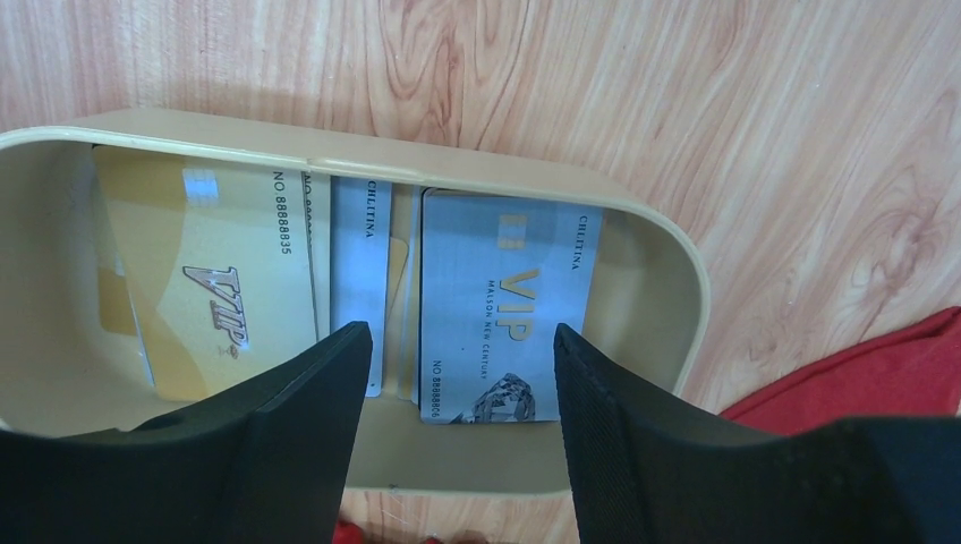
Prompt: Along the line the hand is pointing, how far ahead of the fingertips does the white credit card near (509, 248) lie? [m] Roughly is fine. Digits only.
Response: 0.02

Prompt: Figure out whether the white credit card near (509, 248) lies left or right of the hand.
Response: right

